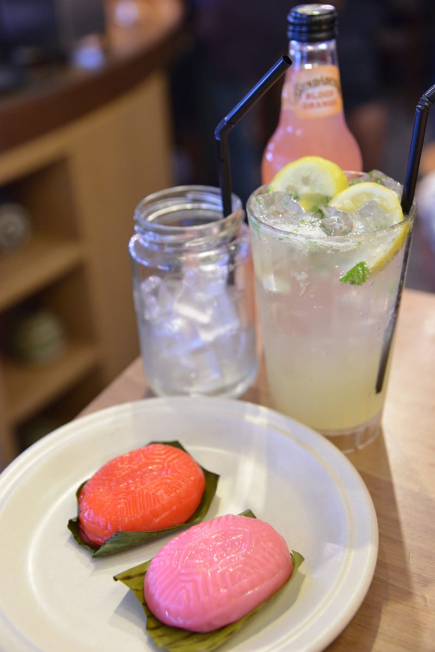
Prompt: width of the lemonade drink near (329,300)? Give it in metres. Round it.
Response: roughly 0.08 metres

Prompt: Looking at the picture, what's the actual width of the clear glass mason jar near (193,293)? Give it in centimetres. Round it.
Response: roughly 8 centimetres

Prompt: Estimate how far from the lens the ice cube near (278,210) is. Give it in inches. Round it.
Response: roughly 22 inches

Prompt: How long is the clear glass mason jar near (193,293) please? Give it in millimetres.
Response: roughly 134 millimetres

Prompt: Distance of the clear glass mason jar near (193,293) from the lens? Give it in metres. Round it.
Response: roughly 0.62 metres

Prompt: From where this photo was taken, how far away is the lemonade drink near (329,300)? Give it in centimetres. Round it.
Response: roughly 55 centimetres

